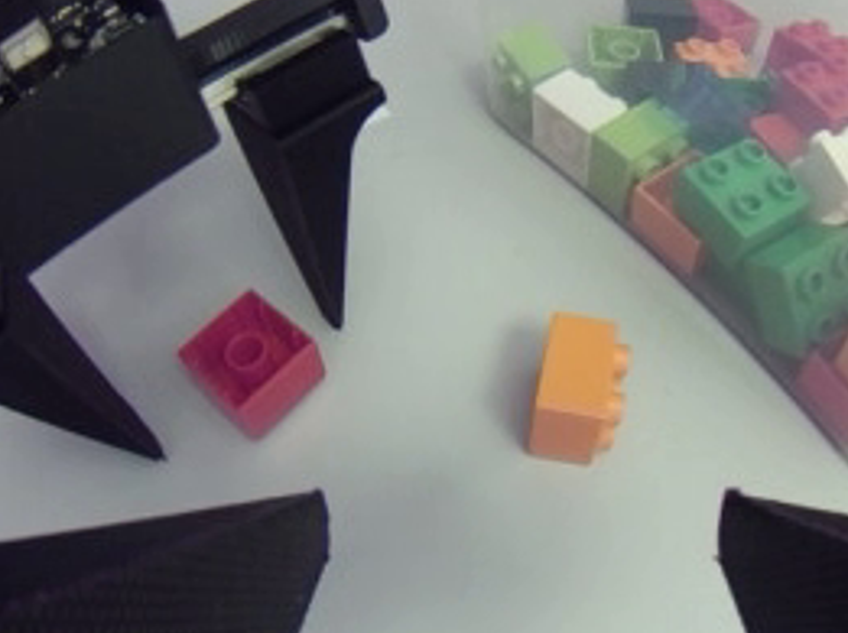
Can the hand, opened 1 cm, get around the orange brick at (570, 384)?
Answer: No
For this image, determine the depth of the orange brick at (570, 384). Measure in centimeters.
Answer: 19.7 cm
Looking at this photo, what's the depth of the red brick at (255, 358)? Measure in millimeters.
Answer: 214 mm
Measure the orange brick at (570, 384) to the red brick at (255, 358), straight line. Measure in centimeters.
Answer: 9.6 cm
